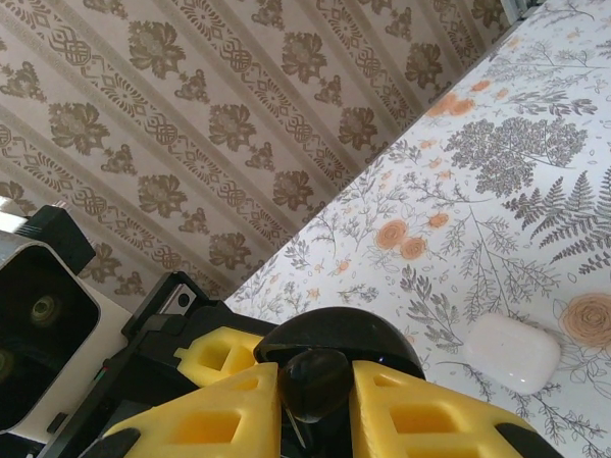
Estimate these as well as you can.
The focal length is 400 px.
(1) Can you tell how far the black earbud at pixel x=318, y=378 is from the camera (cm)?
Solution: 8 centimetres
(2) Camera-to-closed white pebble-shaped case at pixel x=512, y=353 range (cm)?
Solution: 26 centimetres
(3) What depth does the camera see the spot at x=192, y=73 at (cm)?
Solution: 52 centimetres
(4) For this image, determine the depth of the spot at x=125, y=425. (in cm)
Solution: 6 centimetres
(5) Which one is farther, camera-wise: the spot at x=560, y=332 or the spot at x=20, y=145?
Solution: The spot at x=20, y=145
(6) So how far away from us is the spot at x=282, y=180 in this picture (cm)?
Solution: 62 centimetres
